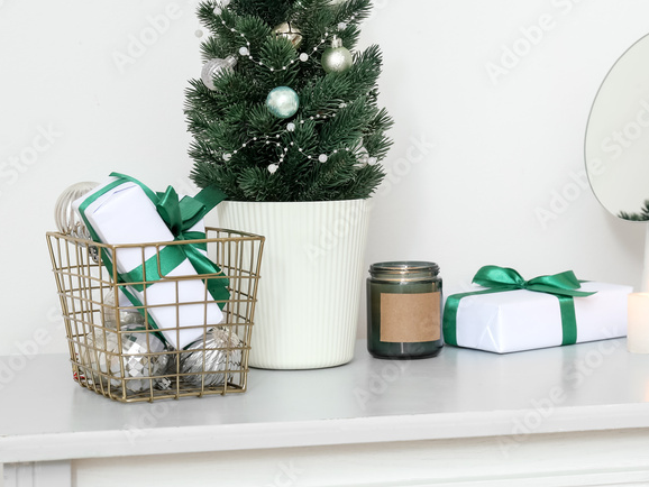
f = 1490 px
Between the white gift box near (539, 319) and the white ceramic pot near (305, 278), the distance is 0.26 m.
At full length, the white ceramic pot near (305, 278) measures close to 0.16 m.
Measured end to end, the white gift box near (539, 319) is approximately 0.18 m.
